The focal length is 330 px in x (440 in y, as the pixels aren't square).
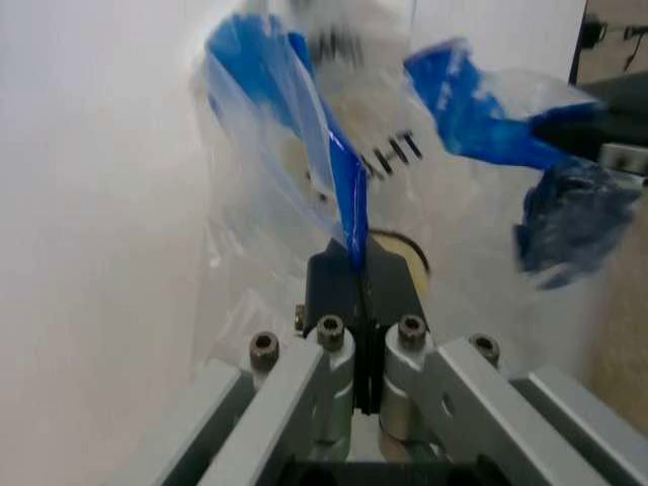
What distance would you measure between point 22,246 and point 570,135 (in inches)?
22.67

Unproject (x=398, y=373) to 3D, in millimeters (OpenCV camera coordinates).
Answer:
(21, 27, 91)

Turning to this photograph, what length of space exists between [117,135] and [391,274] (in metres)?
0.416

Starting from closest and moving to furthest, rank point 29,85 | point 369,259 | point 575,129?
point 369,259 < point 575,129 < point 29,85

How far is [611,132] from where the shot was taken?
6.88 inches

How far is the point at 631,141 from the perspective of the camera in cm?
17.2

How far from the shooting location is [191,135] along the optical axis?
0.432 meters

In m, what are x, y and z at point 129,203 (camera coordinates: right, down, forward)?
(-0.263, -0.043, 0.440)

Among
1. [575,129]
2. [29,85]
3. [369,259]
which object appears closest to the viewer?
[369,259]

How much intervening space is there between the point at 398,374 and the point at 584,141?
0.557 feet

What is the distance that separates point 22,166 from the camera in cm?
37.9

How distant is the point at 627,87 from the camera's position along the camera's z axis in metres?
0.177

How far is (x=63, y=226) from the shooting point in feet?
1.384

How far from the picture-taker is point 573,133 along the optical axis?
183 mm

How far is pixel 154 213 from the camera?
451 mm

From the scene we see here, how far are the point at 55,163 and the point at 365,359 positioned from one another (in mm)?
455

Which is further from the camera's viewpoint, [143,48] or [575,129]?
[143,48]

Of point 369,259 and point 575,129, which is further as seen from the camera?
point 575,129

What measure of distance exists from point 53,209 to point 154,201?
11.7 centimetres

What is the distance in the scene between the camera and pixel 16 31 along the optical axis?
330 millimetres

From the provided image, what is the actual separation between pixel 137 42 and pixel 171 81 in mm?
46

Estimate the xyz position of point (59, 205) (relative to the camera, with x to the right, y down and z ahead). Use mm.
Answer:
(-336, -38, 411)
